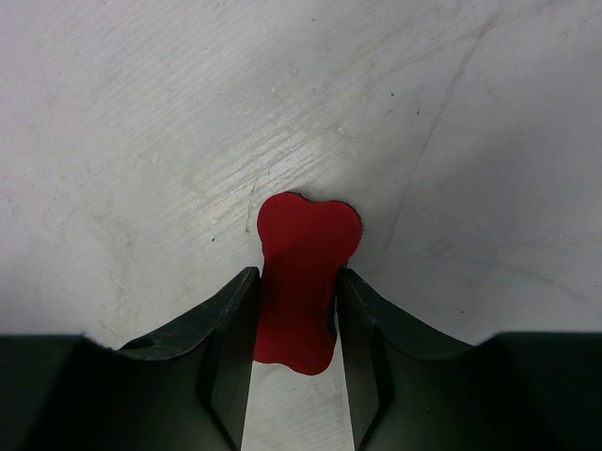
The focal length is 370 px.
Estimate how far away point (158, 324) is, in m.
0.178
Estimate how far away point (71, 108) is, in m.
0.164
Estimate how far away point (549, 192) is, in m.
0.138
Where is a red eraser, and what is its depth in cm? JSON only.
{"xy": [310, 239], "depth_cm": 14.3}
